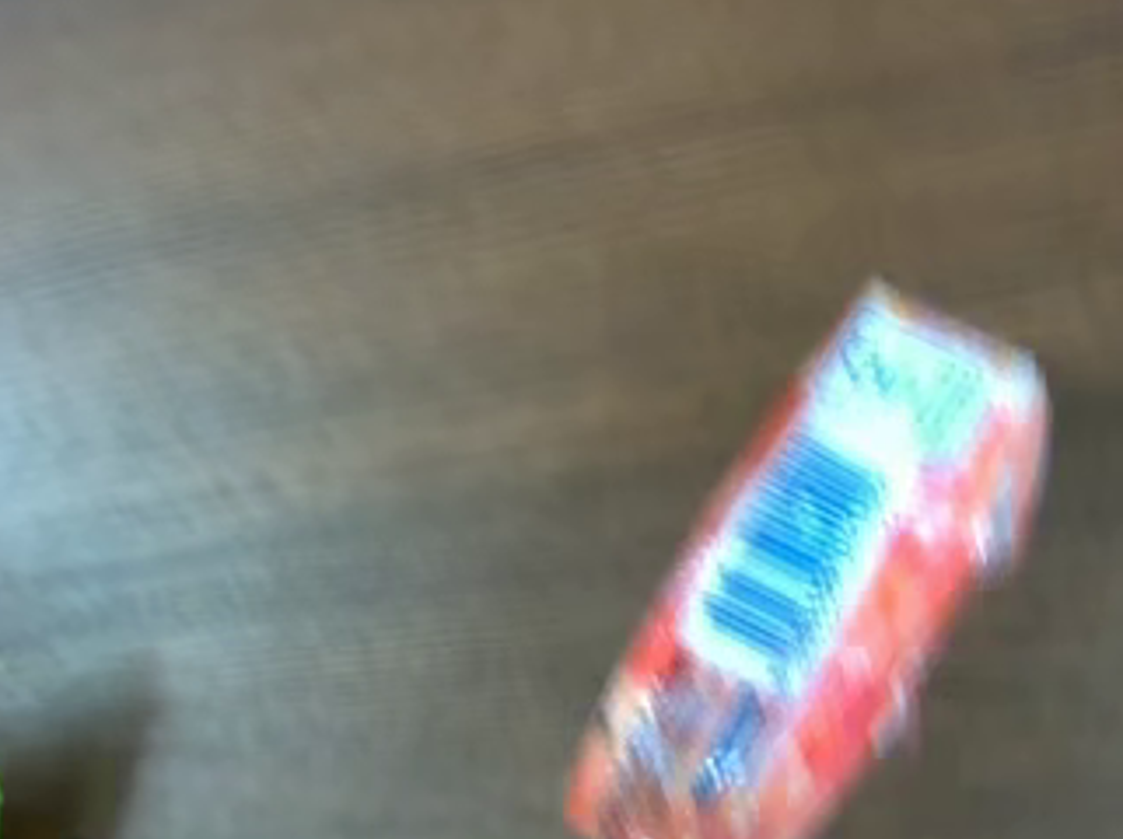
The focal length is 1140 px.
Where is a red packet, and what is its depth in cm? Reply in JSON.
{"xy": [862, 526], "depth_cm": 12.7}
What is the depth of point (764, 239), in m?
0.188
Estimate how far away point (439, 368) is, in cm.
19.7
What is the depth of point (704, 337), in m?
0.188
